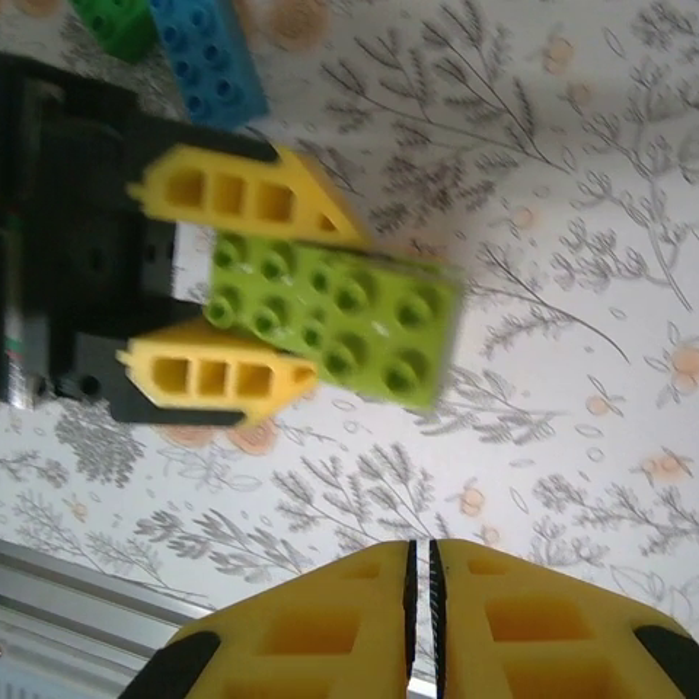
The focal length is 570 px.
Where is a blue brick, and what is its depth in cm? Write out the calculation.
Pixel: (203, 37)
Opposite edges: (174, 71), (245, 45)
Apparent span = √((245 − 174)² + (71 − 45)²) = 76 px
Real span ≈ 3.4 cm
Depth = focal length × real span / apparent span = 570 × 3.4 / 76 = 25.5 cm
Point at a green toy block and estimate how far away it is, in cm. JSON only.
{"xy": [372, 319], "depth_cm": 13.5}
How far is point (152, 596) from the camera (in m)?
0.33
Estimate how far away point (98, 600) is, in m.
0.34
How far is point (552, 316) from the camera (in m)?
0.25
